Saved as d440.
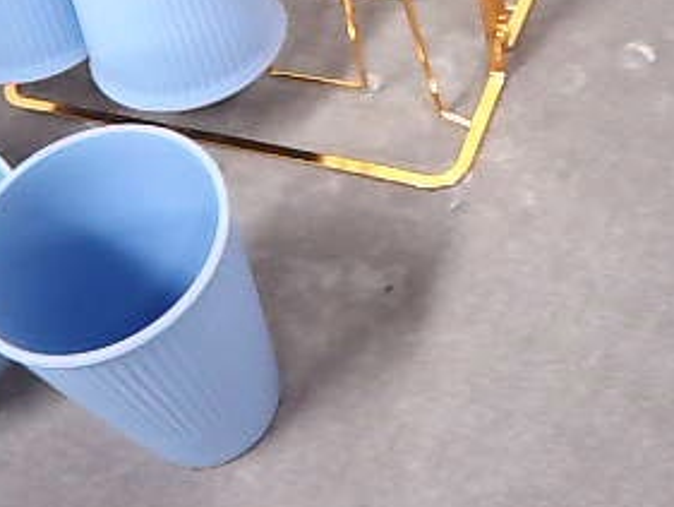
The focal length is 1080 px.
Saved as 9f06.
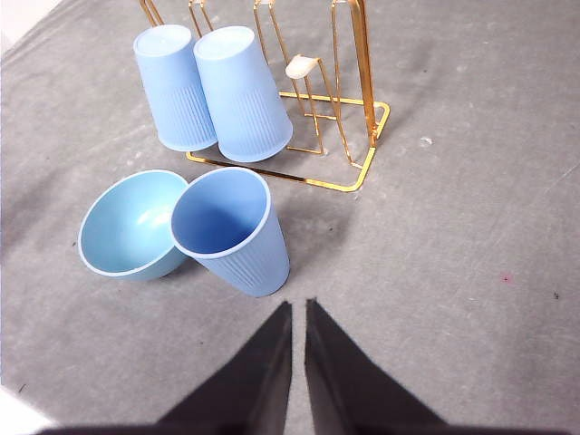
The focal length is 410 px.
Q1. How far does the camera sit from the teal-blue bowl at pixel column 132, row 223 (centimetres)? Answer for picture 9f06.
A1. The distance from the camera to the teal-blue bowl at pixel column 132, row 223 comes out to 44.5 cm.

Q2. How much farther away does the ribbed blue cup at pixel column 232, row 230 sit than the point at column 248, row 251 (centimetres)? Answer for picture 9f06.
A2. Depth-wise, the ribbed blue cup at pixel column 232, row 230 exceeds the point at column 248, row 251 by 7.4 cm.

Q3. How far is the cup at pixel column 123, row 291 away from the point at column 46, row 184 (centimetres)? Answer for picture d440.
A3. The estimated distance from the point at column 46, row 184 to the cup at pixel column 123, row 291 is 5.4 cm.

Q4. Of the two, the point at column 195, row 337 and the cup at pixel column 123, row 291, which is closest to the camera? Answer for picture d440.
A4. Of the point at column 195, row 337 and the cup at pixel column 123, row 291, the shallower in depth is the point at column 195, row 337.

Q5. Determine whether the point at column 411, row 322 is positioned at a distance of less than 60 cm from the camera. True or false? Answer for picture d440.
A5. true

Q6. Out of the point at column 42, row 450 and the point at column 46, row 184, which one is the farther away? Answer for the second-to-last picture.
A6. Comparing the point at column 46, row 184 and the point at column 42, row 450, the more distant object is the point at column 42, row 450.

